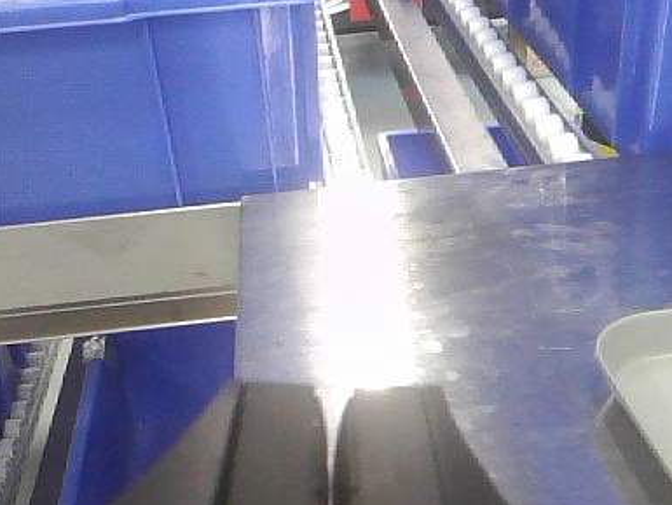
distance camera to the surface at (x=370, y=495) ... 9.6 cm
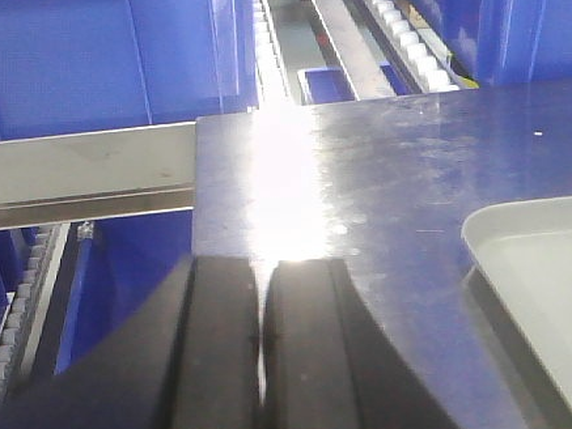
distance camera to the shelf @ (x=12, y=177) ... 59.3 cm
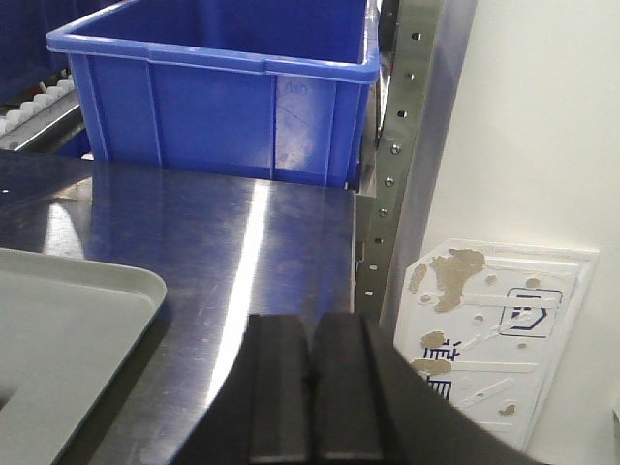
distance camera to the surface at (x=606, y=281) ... 81.1 cm
